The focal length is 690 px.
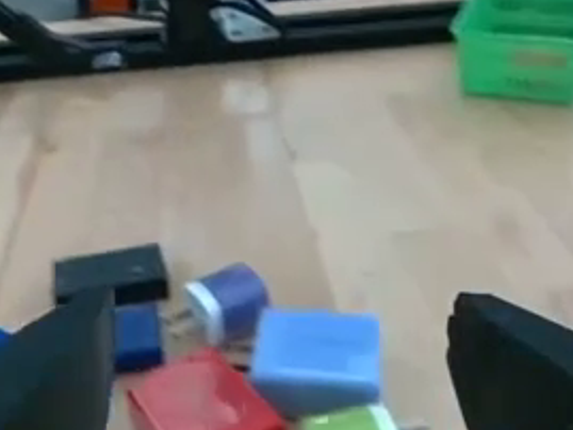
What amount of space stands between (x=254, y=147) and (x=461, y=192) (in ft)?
0.504

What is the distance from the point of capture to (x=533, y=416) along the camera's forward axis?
8.5cm

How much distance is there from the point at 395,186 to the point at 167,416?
25.2 cm

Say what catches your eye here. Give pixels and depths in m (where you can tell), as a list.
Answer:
- light-blue block [320,358]: 0.300 m
- black rectangle [111,273]

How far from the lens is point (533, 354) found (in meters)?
0.085

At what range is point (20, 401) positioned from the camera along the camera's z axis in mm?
66

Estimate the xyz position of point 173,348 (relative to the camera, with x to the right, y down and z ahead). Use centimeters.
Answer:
(-5.8, 6.7, 34.4)

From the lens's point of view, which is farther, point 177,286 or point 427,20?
point 427,20

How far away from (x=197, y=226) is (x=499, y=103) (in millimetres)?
285

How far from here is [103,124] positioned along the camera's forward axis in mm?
564

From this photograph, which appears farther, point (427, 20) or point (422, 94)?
point (427, 20)

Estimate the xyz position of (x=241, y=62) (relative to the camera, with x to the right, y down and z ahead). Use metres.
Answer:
(-0.046, -0.149, 0.671)

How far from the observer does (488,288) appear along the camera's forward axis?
38.2 cm

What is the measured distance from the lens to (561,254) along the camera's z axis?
0.407m

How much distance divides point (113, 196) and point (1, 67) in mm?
269

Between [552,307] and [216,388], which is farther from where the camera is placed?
[552,307]

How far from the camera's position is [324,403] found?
29.7 centimetres

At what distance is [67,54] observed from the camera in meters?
0.643
